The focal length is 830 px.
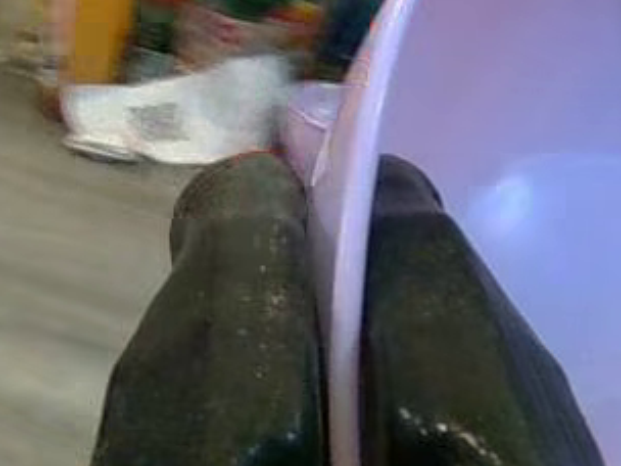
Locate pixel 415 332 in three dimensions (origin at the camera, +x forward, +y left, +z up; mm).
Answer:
(64, -8, -7)

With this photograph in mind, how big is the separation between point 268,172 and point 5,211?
1.296 ft

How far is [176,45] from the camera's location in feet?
1.867

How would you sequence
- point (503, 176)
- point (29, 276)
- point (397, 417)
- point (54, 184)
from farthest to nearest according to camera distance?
point (54, 184)
point (29, 276)
point (503, 176)
point (397, 417)

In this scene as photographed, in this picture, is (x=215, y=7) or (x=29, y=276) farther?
(x=215, y=7)

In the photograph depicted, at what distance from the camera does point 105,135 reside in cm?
55.1

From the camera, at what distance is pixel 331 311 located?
6.7 cm

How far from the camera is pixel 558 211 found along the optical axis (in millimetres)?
130

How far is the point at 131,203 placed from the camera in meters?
0.500

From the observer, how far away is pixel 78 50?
55.0 cm

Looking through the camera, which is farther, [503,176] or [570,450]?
[503,176]

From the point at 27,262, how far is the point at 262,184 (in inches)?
13.70

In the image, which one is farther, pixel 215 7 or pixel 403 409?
pixel 215 7

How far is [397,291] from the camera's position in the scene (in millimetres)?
67

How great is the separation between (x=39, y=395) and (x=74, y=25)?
0.313 meters

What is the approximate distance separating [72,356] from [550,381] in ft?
1.000

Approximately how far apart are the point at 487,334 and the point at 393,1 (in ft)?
0.108

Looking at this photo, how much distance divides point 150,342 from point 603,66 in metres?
0.090

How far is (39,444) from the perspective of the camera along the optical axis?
11.40 inches

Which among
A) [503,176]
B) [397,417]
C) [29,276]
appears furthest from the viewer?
[29,276]

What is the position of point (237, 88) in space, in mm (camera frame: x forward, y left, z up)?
(568, 51, 101)

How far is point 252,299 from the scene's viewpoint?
0.214ft

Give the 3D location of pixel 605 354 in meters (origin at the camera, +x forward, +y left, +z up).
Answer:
(0.134, -0.045, -0.019)
